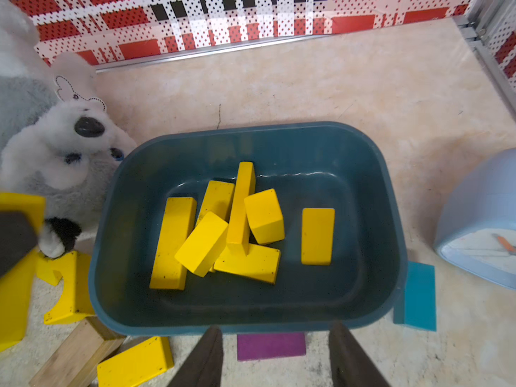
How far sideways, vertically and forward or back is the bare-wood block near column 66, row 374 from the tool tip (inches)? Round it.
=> 7 in to the left, then 4 in down, then 2 in forward
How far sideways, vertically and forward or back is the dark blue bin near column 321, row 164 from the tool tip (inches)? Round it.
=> 2 in to the right, then 0 in up, then 8 in forward
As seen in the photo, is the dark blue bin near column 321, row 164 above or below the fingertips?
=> above
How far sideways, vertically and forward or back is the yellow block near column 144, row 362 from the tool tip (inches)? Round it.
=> 4 in to the left, then 5 in down, then 3 in forward
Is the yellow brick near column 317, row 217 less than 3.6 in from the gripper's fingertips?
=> no
